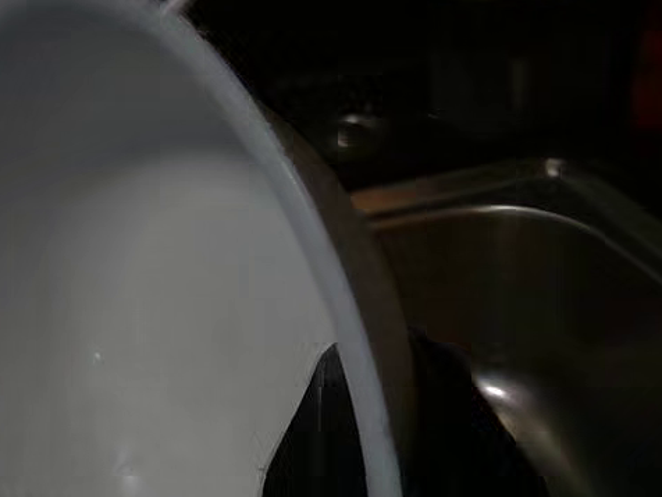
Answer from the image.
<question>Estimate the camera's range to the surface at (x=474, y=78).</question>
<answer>17.5 inches or so.</answer>
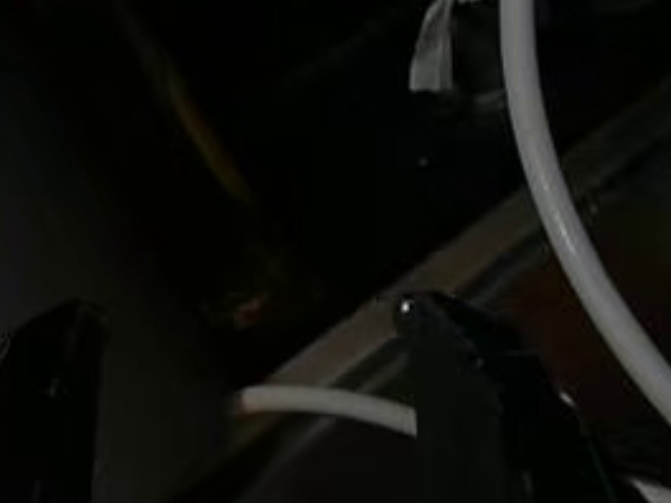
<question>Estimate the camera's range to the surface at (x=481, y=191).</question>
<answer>18.5 inches or so.</answer>
